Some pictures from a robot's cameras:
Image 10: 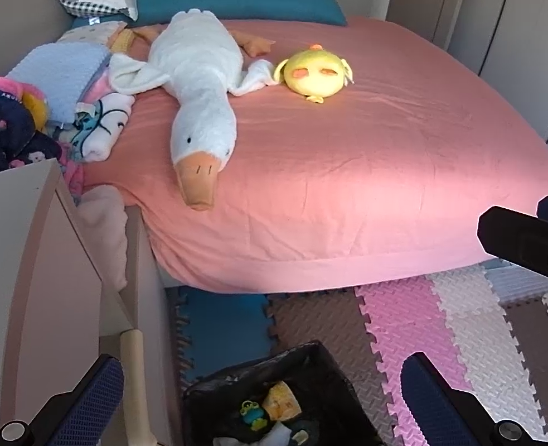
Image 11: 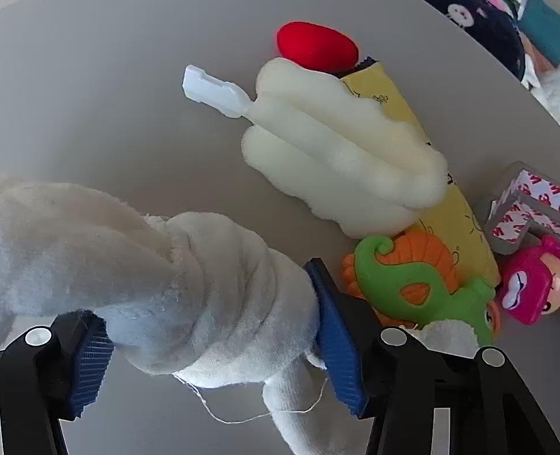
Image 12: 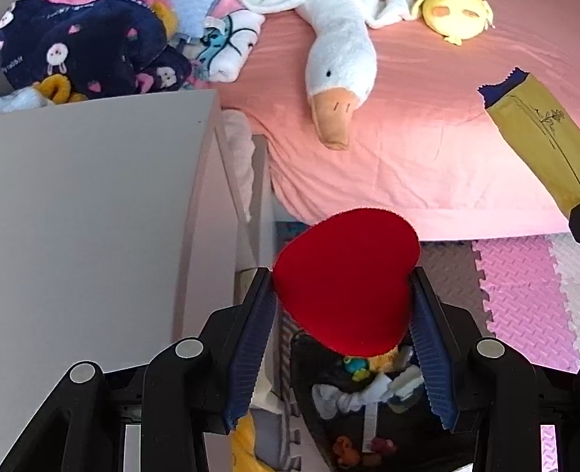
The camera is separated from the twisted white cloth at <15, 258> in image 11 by 43 mm.
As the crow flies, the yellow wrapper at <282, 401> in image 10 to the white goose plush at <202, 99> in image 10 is 712 mm.
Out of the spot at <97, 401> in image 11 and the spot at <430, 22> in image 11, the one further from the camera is the spot at <430, 22> in image 11.
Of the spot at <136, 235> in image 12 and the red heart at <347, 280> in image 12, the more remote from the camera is the spot at <136, 235> in image 12.
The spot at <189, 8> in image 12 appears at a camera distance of 622 mm.
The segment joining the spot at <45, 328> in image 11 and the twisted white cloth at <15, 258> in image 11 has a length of 38 mm.
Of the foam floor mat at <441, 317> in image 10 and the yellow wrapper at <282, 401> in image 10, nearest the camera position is the yellow wrapper.
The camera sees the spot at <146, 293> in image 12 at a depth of 196 mm.
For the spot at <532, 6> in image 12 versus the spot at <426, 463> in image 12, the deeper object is the spot at <532, 6> in image 12.
